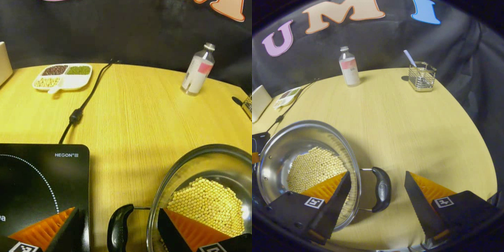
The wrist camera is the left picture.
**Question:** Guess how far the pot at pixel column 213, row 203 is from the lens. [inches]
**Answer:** Approximately 8.3 inches.

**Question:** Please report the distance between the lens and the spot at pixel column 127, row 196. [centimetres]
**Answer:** Roughly 22.1 centimetres.

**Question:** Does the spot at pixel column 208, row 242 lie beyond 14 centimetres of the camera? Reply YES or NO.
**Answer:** NO.

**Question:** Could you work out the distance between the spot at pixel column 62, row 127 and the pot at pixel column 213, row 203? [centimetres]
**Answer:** 32.6 centimetres

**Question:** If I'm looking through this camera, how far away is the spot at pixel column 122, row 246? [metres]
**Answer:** Approximately 0.115 metres.

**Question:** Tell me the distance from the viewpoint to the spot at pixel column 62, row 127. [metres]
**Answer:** Approximately 0.302 metres.

